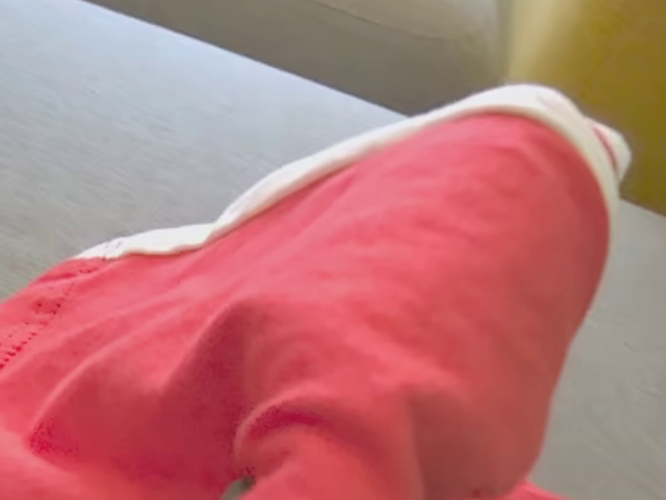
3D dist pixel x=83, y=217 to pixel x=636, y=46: 37 centimeters
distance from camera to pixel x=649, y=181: 54 centimeters
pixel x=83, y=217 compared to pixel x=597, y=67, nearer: Pixel x=83, y=217
